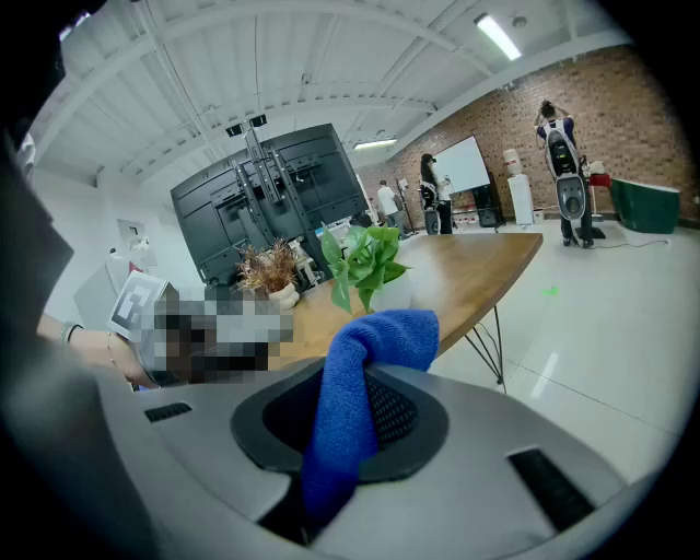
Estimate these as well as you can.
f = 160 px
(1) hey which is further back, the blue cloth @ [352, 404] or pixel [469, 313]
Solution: pixel [469, 313]
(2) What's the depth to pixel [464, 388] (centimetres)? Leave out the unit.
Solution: 5.7
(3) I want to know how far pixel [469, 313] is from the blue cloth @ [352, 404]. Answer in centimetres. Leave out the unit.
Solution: 25.0
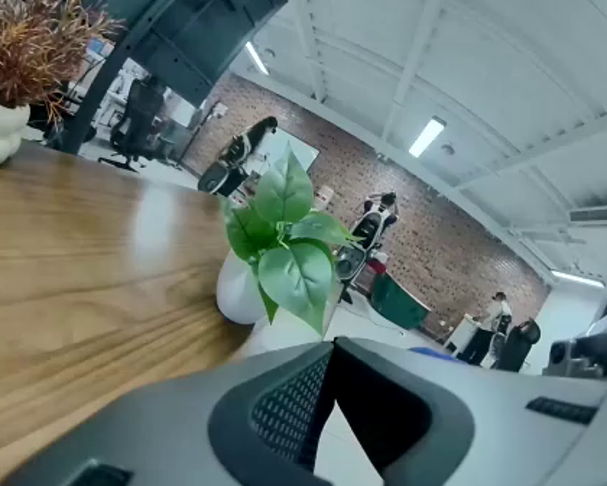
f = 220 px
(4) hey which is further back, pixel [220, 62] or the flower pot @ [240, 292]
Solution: pixel [220, 62]
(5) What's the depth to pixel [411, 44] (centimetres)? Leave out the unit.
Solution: 162.2
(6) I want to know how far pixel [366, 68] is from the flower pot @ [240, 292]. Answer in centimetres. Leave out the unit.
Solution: 328.6
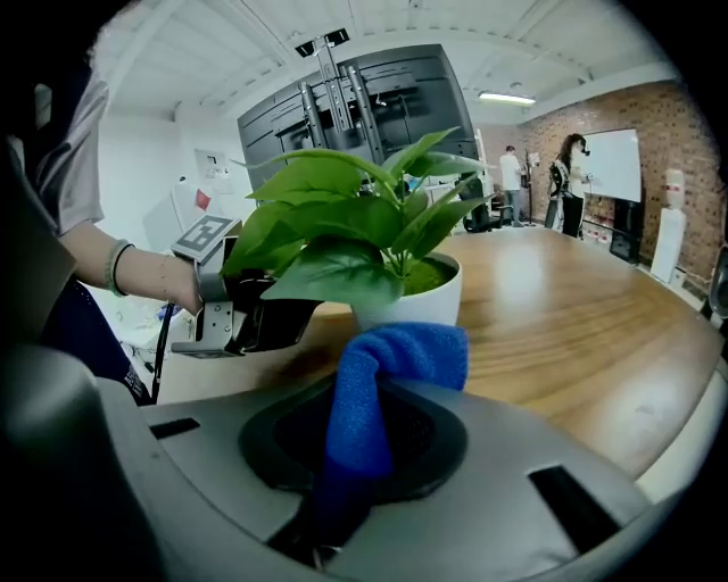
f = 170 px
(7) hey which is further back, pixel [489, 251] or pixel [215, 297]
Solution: pixel [489, 251]
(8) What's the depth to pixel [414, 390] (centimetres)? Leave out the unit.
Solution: 7.7
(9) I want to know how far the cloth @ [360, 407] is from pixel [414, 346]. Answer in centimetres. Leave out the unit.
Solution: 4.7
